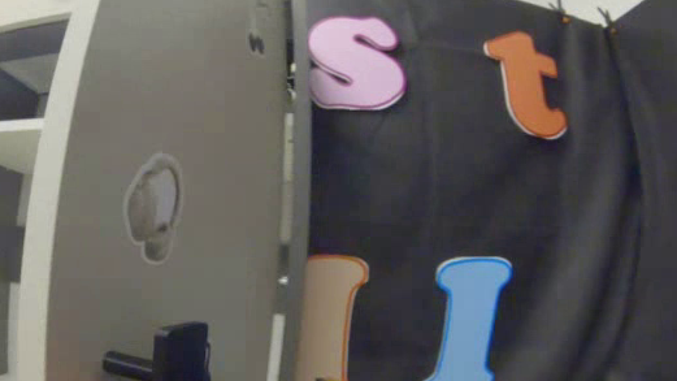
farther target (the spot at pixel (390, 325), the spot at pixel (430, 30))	The spot at pixel (430, 30)
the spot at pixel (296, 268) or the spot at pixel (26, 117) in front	The spot at pixel (296, 268)
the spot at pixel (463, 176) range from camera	74 cm
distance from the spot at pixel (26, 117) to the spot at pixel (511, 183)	91 cm
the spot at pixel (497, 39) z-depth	82 cm
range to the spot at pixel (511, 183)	76 cm
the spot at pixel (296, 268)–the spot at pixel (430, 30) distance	68 cm
